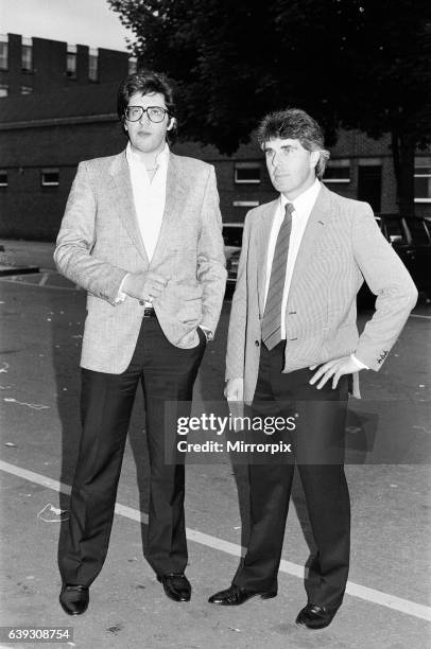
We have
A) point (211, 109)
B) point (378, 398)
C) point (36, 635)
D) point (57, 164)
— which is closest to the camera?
point (36, 635)

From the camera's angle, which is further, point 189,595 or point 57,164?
point 57,164

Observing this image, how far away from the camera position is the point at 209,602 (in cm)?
381

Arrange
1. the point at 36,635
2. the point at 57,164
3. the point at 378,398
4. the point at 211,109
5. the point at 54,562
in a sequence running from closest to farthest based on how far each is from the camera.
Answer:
the point at 36,635 → the point at 54,562 → the point at 378,398 → the point at 211,109 → the point at 57,164

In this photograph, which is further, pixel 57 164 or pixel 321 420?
pixel 57 164

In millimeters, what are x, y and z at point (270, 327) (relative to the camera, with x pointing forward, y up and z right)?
(3578, -10, 210)

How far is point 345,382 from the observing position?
3.59 meters

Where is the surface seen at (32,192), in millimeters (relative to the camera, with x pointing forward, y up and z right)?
(43750, 6220, -8618)

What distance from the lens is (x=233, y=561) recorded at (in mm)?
4312

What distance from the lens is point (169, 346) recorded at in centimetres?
372

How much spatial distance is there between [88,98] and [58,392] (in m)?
36.4

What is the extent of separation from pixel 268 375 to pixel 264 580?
2.88 feet

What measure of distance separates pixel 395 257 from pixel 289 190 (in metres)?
0.48

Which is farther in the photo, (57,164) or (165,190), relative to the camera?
(57,164)

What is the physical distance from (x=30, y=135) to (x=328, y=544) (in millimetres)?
42698

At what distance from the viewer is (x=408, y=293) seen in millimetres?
3398

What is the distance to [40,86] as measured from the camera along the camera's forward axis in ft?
213

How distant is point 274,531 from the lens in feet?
12.3

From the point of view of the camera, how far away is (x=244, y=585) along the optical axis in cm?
381

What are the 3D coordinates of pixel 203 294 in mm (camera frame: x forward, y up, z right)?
(3811, 124, -50)

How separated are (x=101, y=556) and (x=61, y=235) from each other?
1303mm

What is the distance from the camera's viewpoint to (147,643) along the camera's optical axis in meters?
3.43

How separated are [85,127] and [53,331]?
101 feet
